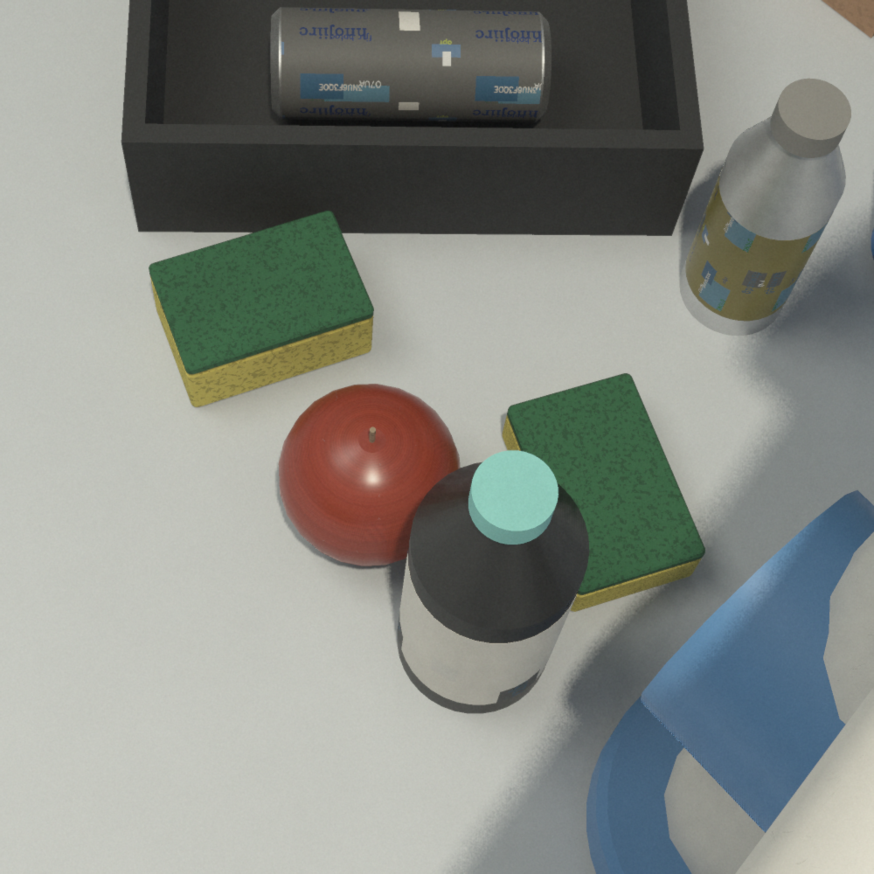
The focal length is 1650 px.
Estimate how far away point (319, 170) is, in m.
0.75
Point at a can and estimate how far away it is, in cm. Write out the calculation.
Position in the image: (410, 65)
Edge pixels: (271, 63), (551, 66)
Apparent span = √((551 - 271)² + (66 - 63)²) = 280 px
Real span ≈ 13.3 cm
Distance from the camera = focal length · real span / apparent span = 1650 · 13.3 / 280 = 78.4 cm
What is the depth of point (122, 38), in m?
0.84
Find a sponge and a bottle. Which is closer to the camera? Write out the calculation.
Sponge: pixel (612, 485), depth ≈ 72.1 cm
Bottle: pixel (489, 582), depth ≈ 58.6 cm
Comparison: 58.6 < 72.1
Closer: bottle
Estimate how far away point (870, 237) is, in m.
0.82
